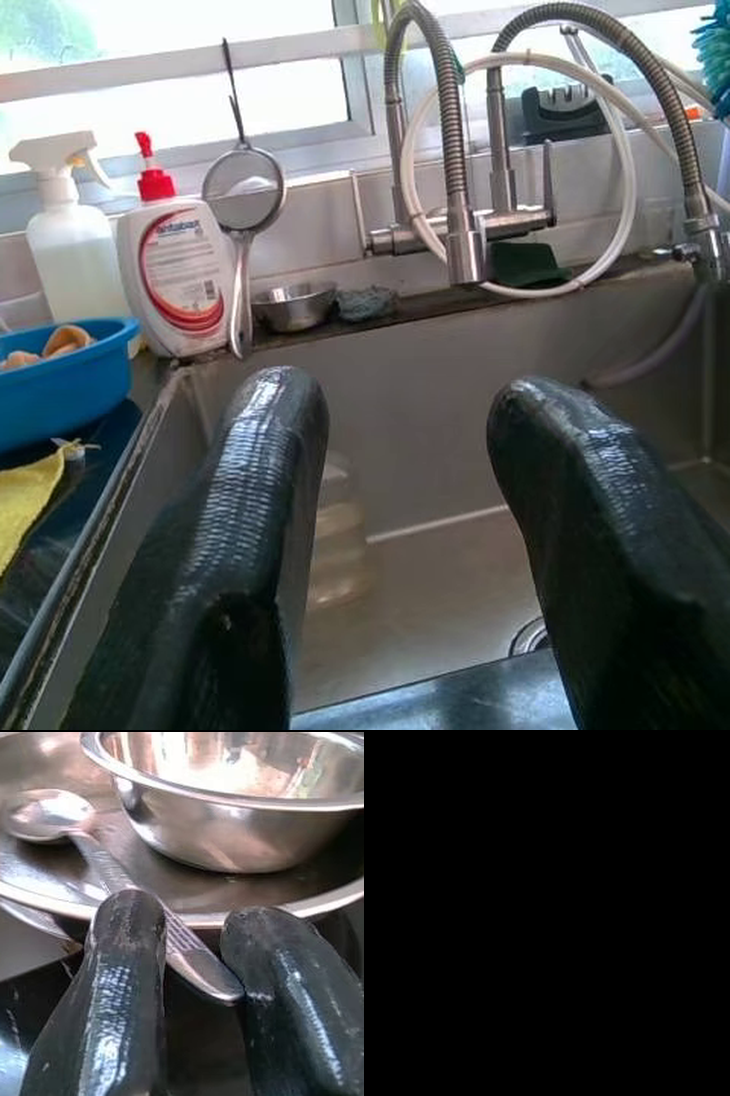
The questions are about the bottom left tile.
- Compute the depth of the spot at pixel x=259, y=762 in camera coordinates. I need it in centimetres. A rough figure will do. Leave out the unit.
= 24
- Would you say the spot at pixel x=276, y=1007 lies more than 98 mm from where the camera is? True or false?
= False
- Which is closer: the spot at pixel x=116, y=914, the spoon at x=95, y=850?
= spot at pixel x=116, y=914
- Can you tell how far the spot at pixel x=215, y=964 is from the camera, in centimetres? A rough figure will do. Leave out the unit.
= 10
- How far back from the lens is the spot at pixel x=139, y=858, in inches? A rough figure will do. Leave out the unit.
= 8
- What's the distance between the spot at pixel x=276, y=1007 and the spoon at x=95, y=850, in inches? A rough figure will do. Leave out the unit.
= 5
